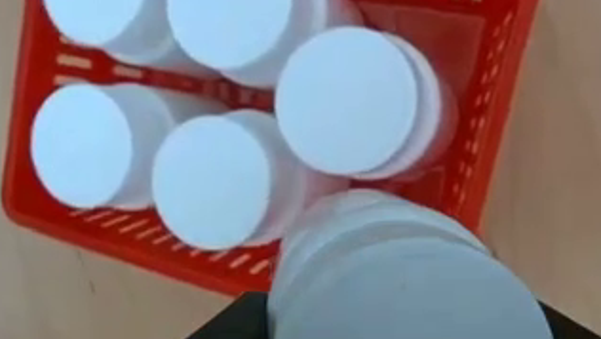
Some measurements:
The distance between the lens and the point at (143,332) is twenty-seven centimetres.
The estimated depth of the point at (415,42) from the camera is twenty-two centimetres.
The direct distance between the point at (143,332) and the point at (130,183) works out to eleven centimetres.
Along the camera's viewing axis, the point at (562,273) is twenty-one centimetres out.
